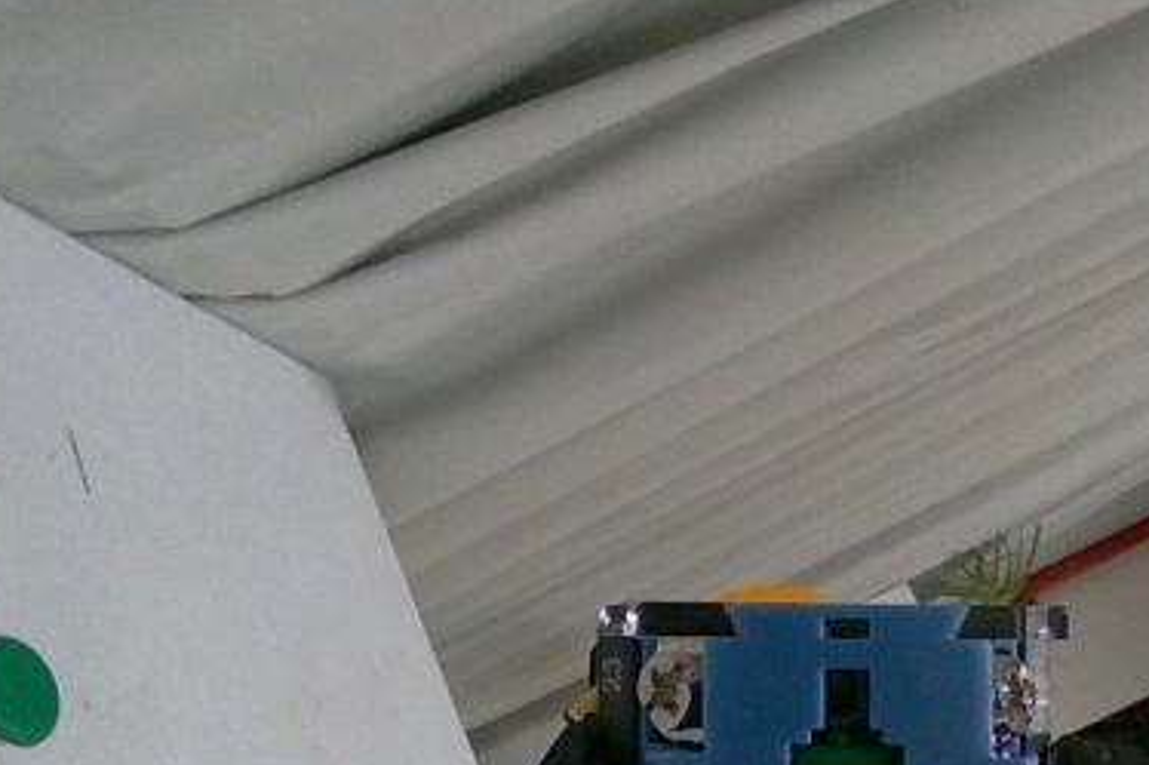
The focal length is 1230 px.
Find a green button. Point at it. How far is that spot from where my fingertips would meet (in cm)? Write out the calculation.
Where the fingertips would meet: pixel (803, 730), depth ≈ 10.2 cm
Green button: pixel (7, 683), depth ≈ 38.9 cm
Ahead = object depth - fingertip depth = 38.9 - 10.2 = 28.7 cm
Right of the fingertips ≈ -22.9 cm
Down from the fingertips ≈ 4.6 cm
Distance = sqrt(ahead^2 + right^2 + down^2) = sqrt(28.7^2 + (-22.9)^2 + 4.6^2) = 37.0 cm
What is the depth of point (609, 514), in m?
1.322
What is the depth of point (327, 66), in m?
0.632
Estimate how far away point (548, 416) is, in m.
1.036
